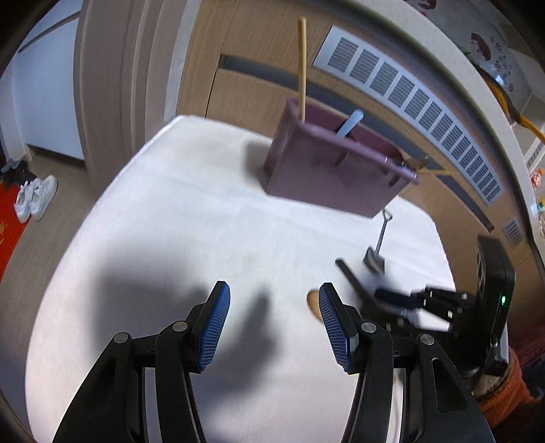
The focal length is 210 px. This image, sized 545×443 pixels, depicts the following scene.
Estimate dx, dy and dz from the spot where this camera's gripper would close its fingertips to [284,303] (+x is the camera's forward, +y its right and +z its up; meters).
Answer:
(0.045, 0.009, -0.029)

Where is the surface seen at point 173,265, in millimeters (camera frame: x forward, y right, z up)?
(158, -83, -29)

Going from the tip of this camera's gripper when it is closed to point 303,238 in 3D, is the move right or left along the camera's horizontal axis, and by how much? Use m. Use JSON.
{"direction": "right", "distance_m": 0.033}

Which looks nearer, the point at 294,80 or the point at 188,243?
the point at 188,243

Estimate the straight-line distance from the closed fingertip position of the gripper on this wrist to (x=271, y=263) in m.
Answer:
0.065

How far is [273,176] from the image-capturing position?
0.748 feet

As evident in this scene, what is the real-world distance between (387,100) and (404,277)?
0.278m

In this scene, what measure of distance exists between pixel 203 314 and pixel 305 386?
11.5 centimetres

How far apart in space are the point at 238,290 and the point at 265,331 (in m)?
0.041

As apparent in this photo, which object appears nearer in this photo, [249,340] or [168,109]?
[249,340]

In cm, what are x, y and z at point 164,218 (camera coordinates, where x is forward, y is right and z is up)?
(17.7, -10.2, 1.1)

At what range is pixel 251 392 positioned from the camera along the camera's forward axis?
4.77 inches

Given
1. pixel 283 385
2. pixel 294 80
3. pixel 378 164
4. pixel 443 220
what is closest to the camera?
pixel 283 385

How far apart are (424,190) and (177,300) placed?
490 millimetres

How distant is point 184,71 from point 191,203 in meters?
0.253

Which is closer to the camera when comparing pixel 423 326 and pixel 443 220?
pixel 423 326

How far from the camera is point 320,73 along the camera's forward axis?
0.810ft

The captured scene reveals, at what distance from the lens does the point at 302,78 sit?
0.134m

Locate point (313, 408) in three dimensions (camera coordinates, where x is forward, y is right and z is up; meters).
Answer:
(0.124, 0.033, -0.147)

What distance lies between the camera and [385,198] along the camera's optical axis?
0.259 m

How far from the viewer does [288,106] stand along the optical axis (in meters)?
0.200

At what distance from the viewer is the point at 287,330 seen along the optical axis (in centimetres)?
16.2

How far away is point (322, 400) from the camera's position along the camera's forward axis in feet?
0.430

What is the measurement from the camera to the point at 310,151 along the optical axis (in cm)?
19.4

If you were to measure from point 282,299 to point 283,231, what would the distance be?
7.4cm

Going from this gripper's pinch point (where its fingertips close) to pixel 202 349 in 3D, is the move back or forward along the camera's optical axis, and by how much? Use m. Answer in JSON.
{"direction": "back", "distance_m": 0.058}

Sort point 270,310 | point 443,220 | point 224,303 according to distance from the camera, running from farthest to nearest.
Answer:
point 443,220
point 270,310
point 224,303
